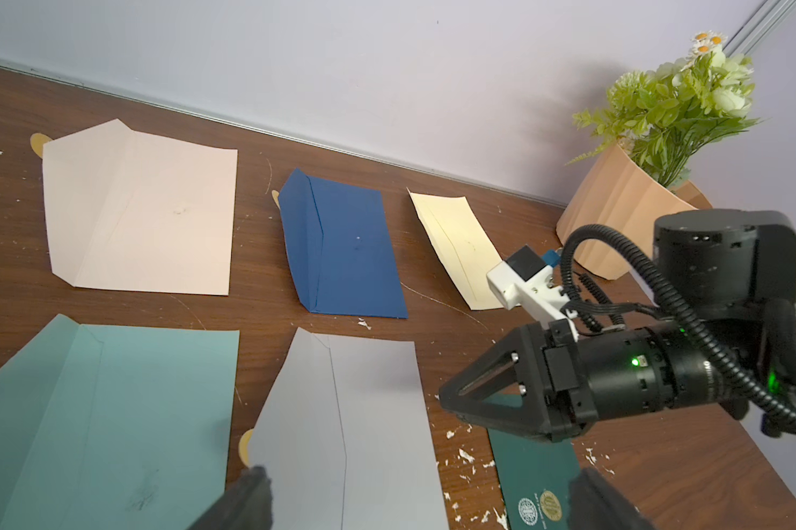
[request] how far forward must the claw go to be level with the green envelope near (x=75, y=466)
[reply] 8.7 cm
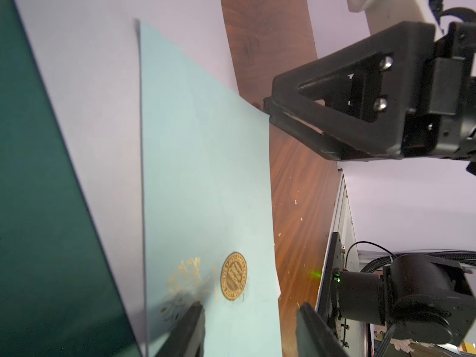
[request] how far forward must the claw go to be level with the gold round seal
[reply] 3.0 cm
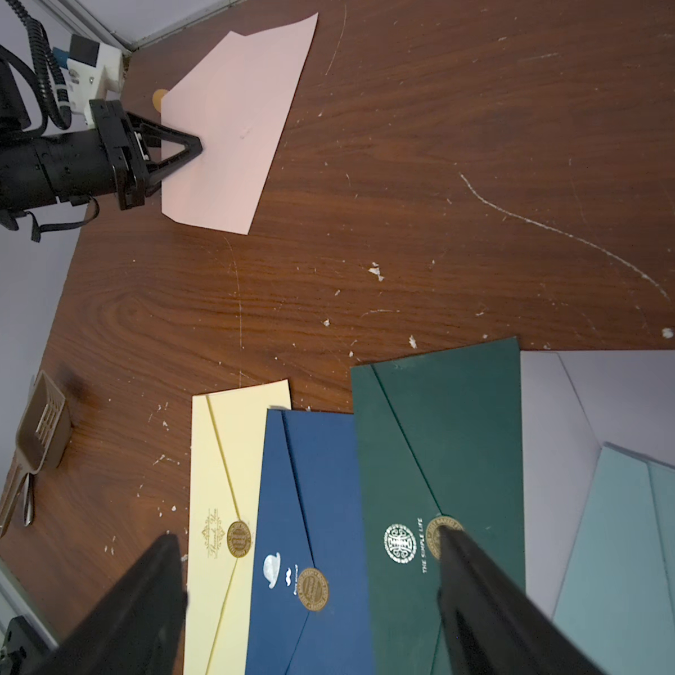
[request] how far forward must the claw go to be level with the dark green envelope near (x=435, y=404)
[reply] 15.0 cm
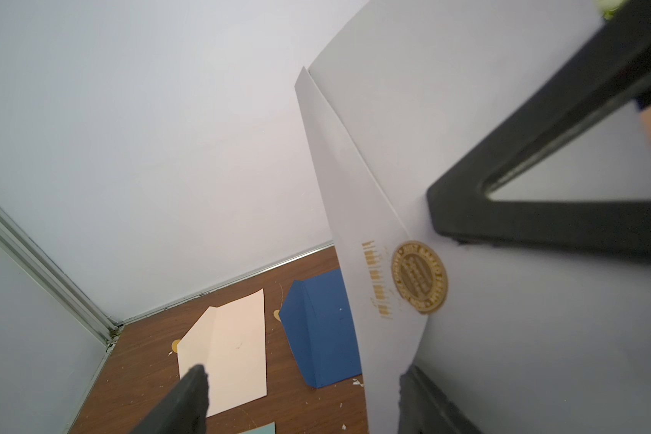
[request] how far forward must the claw go to be level with the gold seal
[reply] 0.5 cm
